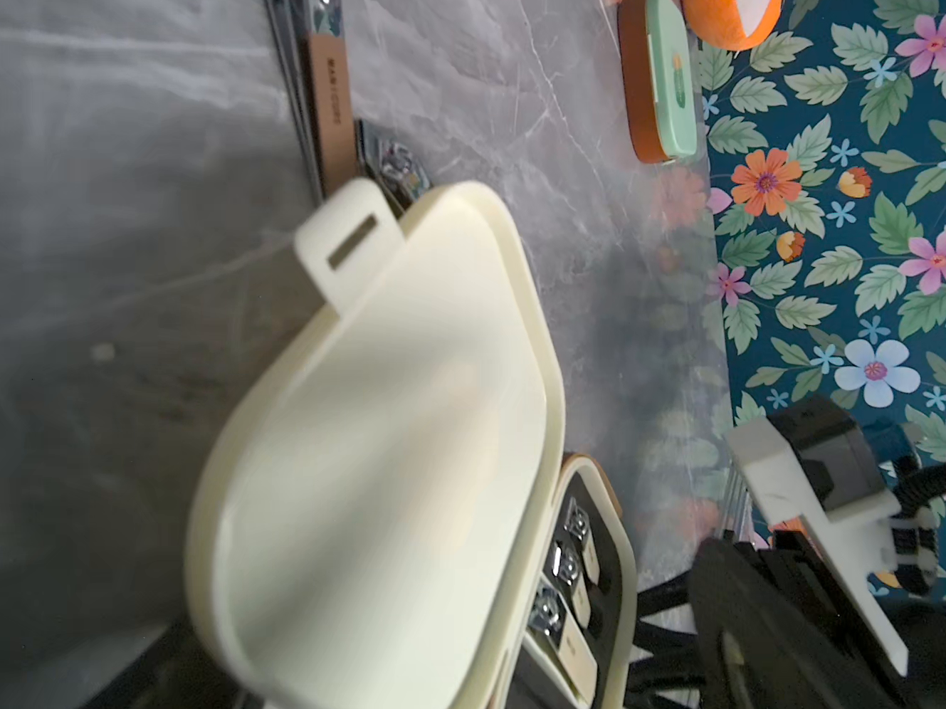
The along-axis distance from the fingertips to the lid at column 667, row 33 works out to 0.316 metres.
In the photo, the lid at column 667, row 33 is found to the right of the gripper.
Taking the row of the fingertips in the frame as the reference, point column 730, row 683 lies below it.
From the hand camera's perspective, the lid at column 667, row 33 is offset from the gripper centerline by 0.090 metres up.
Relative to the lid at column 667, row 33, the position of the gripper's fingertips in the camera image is lower.
